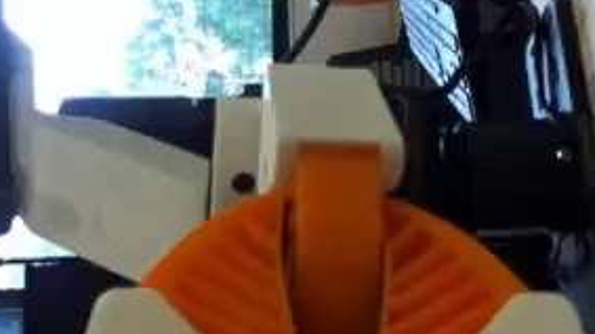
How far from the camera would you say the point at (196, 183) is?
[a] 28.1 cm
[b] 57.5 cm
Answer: [a] 28.1 cm
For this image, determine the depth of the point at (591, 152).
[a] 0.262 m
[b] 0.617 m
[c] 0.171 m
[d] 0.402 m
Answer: [d] 0.402 m
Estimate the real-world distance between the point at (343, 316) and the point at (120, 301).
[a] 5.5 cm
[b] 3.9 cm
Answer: [b] 3.9 cm
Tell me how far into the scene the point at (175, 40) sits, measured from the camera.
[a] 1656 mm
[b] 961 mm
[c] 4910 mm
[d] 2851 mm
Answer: [d] 2851 mm
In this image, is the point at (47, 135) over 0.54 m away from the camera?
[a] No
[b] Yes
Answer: [a] No
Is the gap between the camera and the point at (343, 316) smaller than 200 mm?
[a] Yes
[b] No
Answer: [a] Yes
